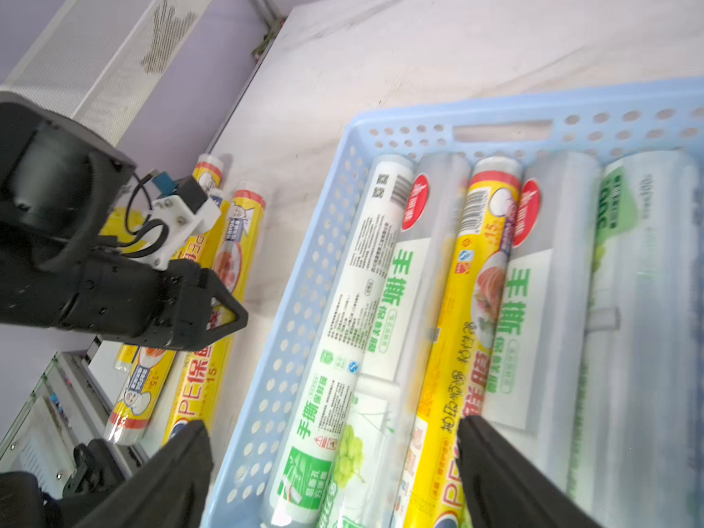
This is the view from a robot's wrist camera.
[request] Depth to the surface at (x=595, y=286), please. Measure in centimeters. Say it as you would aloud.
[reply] Twenty-one centimetres.
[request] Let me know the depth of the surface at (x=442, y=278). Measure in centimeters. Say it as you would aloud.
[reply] Twenty-five centimetres.
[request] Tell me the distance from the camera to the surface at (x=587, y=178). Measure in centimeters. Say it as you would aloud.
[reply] Twenty-three centimetres.
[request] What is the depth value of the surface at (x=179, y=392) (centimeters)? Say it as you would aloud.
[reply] Thirty-one centimetres.
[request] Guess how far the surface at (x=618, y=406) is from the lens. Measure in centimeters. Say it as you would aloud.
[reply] Eighteen centimetres.
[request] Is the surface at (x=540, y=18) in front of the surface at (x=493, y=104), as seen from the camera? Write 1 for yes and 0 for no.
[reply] 0
